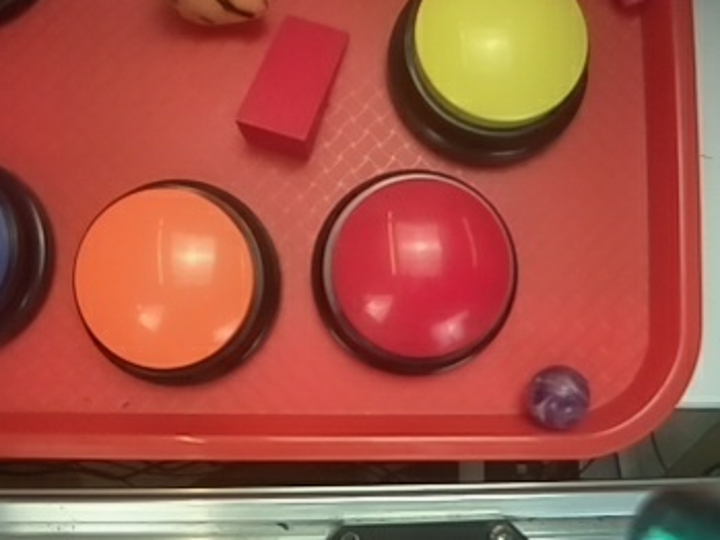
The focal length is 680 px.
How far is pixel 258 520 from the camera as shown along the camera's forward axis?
10.91 inches

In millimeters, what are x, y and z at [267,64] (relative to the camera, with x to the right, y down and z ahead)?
(-39, -87, 299)

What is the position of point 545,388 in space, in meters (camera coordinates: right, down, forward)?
(0.079, 0.050, 0.284)

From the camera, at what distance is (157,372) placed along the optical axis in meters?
0.274

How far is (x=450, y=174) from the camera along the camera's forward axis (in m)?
0.309

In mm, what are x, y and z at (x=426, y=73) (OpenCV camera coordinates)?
(26, -79, 283)

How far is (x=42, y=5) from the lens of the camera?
31.8cm

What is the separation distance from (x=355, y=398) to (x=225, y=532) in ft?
0.259

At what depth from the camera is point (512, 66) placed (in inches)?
11.02

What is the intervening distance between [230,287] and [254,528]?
10.2cm

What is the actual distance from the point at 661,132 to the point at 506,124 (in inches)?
3.08

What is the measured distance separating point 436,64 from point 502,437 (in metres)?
0.155

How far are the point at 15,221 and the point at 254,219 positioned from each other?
9.9 centimetres

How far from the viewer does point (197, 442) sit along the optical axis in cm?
27.9

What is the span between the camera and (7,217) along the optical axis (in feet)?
0.933

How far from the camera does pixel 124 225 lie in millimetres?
275

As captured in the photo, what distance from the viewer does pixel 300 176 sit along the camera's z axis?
12.07 inches

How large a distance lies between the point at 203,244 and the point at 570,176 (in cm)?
16.4
